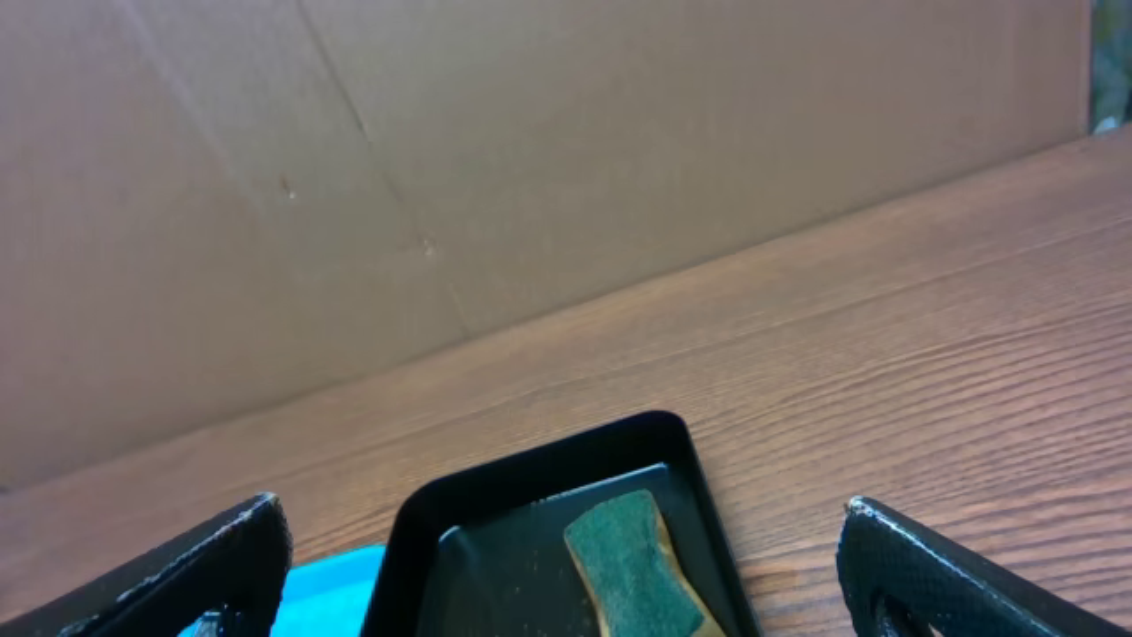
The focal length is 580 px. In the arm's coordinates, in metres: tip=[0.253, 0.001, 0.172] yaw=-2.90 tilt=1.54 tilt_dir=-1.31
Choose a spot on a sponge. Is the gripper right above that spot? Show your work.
Sponge: pixel (619, 542)
Where the gripper would land: below the image
Gap right in the image ~ -0.028 m
Gap up in the image ~ 0.135 m
Image right, in the arm's axes = (cos(yaw), sin(yaw)) = (cos(-2.90), sin(-2.90)) = (-0.971, -0.239)
Image up, in the arm's axes = (-sin(yaw), cos(yaw)) = (0.239, -0.971)
Move = gap right * image right + gap up * image up = -0.028 * (-0.971, -0.239) + 0.135 * (0.239, -0.971) = (0.059, -0.124) m
Target = tip + move = (0.253, 0.001) + (0.059, -0.124) = (0.312, -0.123) m
Length of the move = sqrt(0.059**2 + (-0.124)**2) = 0.137 m
Lined up (within 0.02 m)? 0.137 >= 0.02, so no
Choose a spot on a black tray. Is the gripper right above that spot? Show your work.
Black tray: pixel (478, 577)
Where the gripper would land: below the image
Gap right in the image ~ -0.124 m
Gap up in the image ~ 0.165 m
Image right, in the arm's axes = (cos(yaw), sin(yaw)) = (cos(-2.90), sin(-2.90)) = (-0.971, -0.239)
Image up, in the arm's axes = (-sin(yaw), cos(yaw)) = (0.239, -0.971)
Move = gap right * image right + gap up * image up = -0.124 * (-0.971, -0.239) + 0.165 * (0.239, -0.971) = (0.160, -0.131) m
Target = tip + move = (0.253, 0.001) + (0.160, -0.131) = (0.413, -0.130) m
Length of the move = sqrt(0.160**2 + (-0.131)**2) = 0.207 m
Lined up (within 0.02 m)? 0.207 >= 0.02, so no
